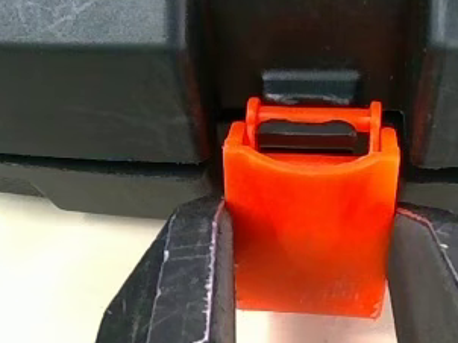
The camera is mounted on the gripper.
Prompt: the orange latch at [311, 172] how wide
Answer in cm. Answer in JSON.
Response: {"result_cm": 2.5}

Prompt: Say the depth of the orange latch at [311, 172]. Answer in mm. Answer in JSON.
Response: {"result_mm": 84}

